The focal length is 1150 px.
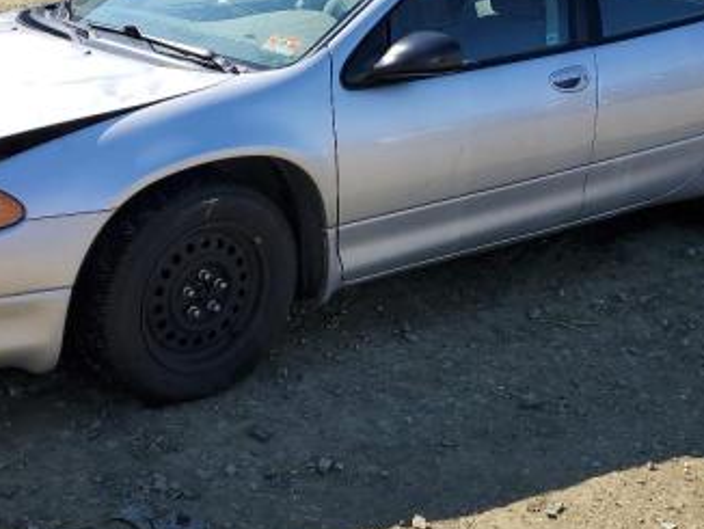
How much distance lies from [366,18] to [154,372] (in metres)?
1.34

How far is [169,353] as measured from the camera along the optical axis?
3.53m

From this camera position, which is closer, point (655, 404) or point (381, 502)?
point (381, 502)

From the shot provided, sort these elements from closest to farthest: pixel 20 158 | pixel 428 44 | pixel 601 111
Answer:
pixel 20 158
pixel 428 44
pixel 601 111

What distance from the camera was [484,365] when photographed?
159 inches

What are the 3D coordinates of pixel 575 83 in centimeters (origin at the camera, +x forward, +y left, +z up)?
(433, -84, 68)

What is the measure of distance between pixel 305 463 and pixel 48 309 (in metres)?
0.86

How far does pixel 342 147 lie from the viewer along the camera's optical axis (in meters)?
3.68

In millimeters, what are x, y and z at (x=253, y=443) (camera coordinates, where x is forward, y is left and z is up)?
(3466, 293, -530)

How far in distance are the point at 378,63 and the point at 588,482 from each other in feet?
4.71

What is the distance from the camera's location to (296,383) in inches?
151

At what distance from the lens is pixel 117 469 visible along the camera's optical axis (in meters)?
3.28

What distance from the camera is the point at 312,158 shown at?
11.9 feet

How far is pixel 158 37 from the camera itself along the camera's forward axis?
3934 millimetres

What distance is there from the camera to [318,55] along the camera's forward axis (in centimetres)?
369

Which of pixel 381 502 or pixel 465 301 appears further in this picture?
pixel 465 301

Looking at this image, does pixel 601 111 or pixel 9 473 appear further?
pixel 601 111

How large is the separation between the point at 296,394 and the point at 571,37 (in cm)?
175

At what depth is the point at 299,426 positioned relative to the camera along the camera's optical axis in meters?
3.58

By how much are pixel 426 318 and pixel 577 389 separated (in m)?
0.69

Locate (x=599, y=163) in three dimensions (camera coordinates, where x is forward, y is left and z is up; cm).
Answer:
(454, -97, 40)

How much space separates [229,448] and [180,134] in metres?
0.93

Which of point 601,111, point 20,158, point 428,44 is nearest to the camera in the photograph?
point 20,158
